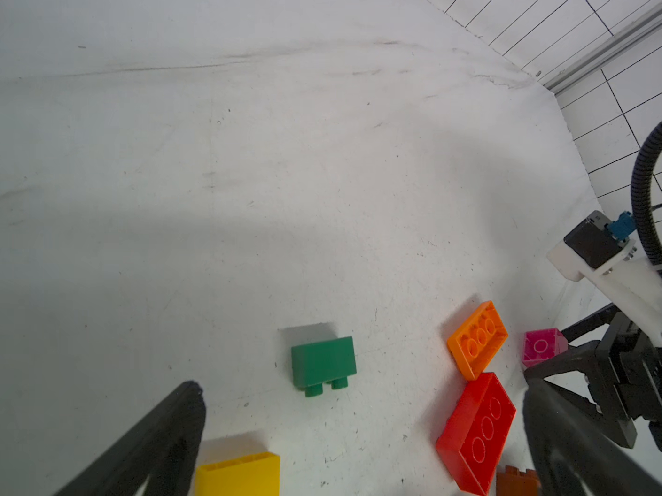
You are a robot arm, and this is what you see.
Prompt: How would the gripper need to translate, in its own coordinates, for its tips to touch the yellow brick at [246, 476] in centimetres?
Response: Using the gripper's own axes, the move from the fingertips to the yellow brick at [246, 476] is 4.7 centimeters left, 6.0 centimeters down and 0.8 centimeters forward.

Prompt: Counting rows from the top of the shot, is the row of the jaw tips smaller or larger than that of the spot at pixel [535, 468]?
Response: The row number is smaller for the jaw tips.

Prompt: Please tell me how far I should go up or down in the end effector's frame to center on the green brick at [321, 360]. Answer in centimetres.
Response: The gripper's vertical error to the green brick at [321, 360], expressed in its own frame, is 5.1 centimeters down.

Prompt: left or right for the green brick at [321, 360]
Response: For alignment with the green brick at [321, 360], the direction of travel is left.

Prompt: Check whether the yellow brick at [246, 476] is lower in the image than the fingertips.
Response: Yes.

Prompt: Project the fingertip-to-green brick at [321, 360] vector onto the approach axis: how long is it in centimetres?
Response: The green brick at [321, 360] lies ahead of the gripper tips, along the gripper axis, by 5.4 centimeters.

